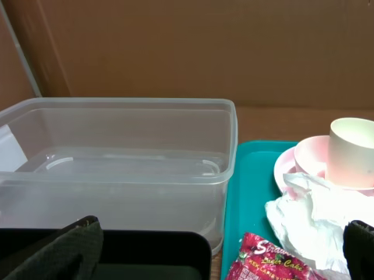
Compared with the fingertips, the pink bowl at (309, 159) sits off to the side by 13.0 centimeters right.
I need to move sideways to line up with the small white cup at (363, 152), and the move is 15.4 centimeters right.
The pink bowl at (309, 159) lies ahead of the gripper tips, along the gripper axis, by 26.5 centimeters.
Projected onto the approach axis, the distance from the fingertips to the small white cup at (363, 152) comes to 17.4 centimeters.
